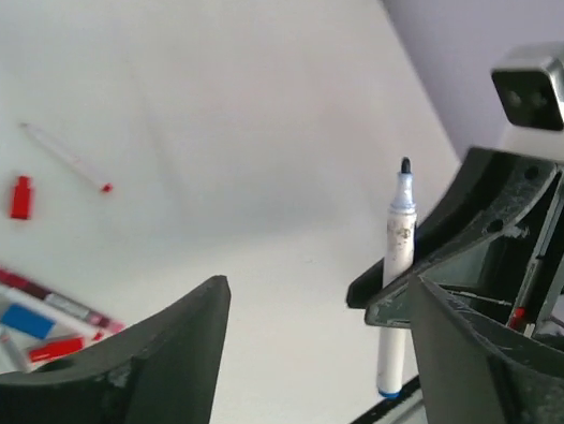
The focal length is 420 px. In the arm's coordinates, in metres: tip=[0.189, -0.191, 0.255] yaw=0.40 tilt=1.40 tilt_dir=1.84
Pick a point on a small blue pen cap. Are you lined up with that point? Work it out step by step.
Small blue pen cap: pixel (19, 319)
Going straight down, the gripper lands at: (134, 376)
Error right in the picture ≈ -0.086 m
Error up in the picture ≈ 0.030 m
Picture right, in the arm's axes = (cos(yaw), sin(yaw)) = (cos(0.40), sin(0.40)) = (0.921, 0.389)
Picture up, in the arm's axes = (-sin(yaw), cos(yaw)) = (-0.389, 0.921)
Move = error right × picture right + error up × picture up = -0.086 × (0.921, 0.389) + 0.030 × (-0.389, 0.921) = (-0.091, -0.006) m
Goal = tip + move = (0.189, -0.191) + (-0.091, -0.006) = (0.098, -0.197) m
Distance to move = √((-0.091)² + (-0.006)²) = 0.091 m
Lined up (within 0.02 m)? 0.091 ≥ 0.02, so no
